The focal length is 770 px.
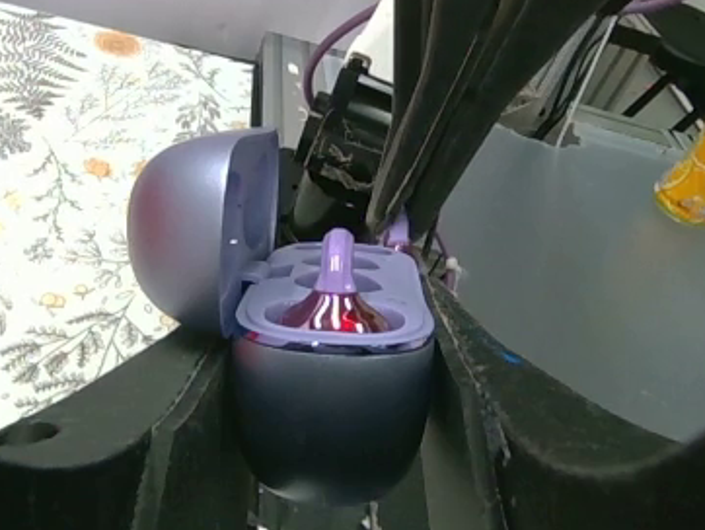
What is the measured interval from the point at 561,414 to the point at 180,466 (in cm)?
4.0

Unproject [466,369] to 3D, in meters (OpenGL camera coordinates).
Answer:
(0.014, -0.013, -0.098)

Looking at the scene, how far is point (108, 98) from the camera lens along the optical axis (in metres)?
0.602

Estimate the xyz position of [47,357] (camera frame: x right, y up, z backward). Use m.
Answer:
(-0.167, -0.050, -0.421)

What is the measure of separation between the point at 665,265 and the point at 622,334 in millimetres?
132

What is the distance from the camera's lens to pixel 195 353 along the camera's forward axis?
10.2cm

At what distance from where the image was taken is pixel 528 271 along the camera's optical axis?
0.628 metres

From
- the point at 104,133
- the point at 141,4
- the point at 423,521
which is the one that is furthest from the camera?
the point at 141,4

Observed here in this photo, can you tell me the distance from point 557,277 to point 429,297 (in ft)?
1.739

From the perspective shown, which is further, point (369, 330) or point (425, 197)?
point (425, 197)

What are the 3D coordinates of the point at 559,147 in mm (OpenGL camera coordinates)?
(220, 125, -804)

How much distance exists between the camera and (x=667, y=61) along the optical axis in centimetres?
164.4

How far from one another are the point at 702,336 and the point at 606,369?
0.417 feet

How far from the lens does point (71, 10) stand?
2.308 feet

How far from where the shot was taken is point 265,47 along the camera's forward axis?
0.734 metres

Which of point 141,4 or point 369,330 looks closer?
point 369,330

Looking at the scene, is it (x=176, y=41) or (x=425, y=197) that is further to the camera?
(x=176, y=41)

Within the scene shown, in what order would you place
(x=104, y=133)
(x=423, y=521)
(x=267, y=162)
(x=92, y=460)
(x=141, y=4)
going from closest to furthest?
(x=92, y=460), (x=267, y=162), (x=423, y=521), (x=104, y=133), (x=141, y=4)

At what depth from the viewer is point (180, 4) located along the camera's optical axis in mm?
713

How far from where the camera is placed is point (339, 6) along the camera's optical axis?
73.2 cm

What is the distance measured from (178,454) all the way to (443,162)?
0.341 feet

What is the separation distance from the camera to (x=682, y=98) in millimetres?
2050

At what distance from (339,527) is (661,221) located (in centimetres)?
50.4
